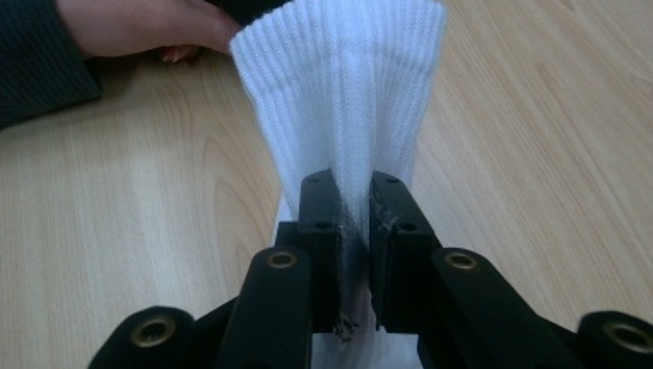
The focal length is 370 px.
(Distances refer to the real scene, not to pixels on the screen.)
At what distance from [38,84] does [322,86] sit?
173mm

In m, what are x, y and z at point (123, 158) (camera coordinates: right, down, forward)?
(-0.117, -0.015, 0.210)

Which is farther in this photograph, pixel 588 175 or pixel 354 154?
pixel 588 175

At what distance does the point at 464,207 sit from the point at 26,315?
234mm

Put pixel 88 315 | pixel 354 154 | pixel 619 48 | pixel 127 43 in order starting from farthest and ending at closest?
1. pixel 619 48
2. pixel 127 43
3. pixel 88 315
4. pixel 354 154

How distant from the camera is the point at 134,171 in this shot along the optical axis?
0.680 ft

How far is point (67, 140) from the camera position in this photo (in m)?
0.212

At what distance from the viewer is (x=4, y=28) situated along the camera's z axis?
0.168 metres

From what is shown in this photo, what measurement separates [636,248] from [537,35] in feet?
0.500

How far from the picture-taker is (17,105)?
0.639 feet

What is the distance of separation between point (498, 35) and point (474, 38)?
0.018 m

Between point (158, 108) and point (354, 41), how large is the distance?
0.164 m

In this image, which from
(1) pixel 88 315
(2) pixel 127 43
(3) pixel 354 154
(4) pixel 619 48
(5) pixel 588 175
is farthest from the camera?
(4) pixel 619 48

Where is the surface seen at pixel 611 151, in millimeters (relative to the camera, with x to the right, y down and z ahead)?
(174, -20, 233)

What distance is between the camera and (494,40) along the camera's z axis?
261 mm

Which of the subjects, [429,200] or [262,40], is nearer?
[262,40]

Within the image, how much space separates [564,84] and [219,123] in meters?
0.225

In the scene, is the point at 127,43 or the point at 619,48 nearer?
the point at 127,43

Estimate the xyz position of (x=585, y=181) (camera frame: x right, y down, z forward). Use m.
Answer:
(0.152, -0.002, 0.223)

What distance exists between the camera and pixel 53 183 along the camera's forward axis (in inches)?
7.93

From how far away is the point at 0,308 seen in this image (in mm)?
176

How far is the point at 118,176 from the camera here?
205 mm

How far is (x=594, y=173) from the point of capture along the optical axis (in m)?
0.226
